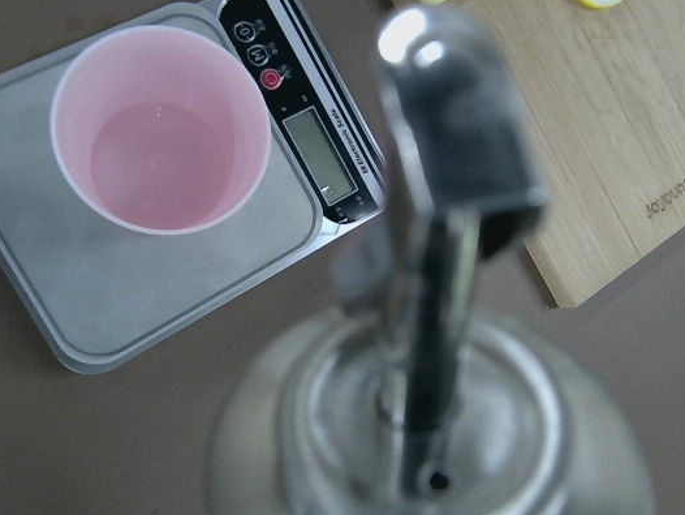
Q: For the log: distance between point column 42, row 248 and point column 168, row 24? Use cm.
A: around 12.6 cm
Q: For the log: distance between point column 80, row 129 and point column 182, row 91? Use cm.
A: around 4.5 cm
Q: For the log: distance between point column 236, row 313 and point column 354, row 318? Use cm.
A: around 20.2 cm
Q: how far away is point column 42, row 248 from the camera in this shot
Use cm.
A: around 27.5 cm
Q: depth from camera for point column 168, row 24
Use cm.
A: around 29.8 cm
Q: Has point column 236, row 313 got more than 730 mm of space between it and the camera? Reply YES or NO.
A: NO
